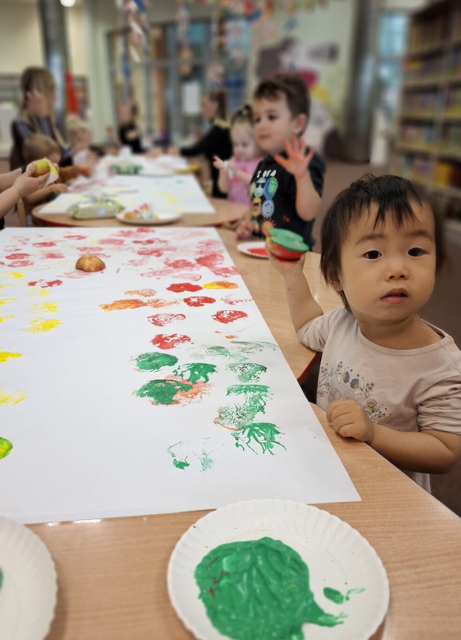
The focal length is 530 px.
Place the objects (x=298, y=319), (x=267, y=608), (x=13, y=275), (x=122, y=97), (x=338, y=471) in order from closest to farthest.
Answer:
(x=267, y=608) → (x=338, y=471) → (x=298, y=319) → (x=13, y=275) → (x=122, y=97)

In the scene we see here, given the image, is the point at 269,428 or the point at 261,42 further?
the point at 261,42

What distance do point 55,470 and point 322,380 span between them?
54cm

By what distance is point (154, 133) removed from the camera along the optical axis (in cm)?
1012

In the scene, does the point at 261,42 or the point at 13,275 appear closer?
the point at 13,275

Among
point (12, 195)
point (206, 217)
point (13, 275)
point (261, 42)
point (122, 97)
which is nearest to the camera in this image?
point (13, 275)

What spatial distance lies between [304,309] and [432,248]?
29 cm

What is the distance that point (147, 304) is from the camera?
1.11 m

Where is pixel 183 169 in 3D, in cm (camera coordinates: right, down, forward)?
(-30, -94, 336)

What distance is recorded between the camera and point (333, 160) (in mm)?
9011

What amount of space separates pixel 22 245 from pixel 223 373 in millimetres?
985

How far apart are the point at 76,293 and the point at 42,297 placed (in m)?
0.07

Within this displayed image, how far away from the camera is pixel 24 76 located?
2.64m

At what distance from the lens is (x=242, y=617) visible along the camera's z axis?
42 cm

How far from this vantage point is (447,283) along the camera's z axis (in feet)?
13.1

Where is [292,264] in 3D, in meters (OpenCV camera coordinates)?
(0.12, -0.11, 1.04)

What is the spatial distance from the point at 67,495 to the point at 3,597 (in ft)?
0.45

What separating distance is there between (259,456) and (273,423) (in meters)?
0.08

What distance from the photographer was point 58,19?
6.42 metres

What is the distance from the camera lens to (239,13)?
284 inches

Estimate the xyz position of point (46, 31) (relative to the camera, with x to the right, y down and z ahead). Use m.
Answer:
(-2.19, -3.44, 6.37)

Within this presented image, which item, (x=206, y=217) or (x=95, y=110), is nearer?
(x=206, y=217)

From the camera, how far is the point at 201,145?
3823 mm
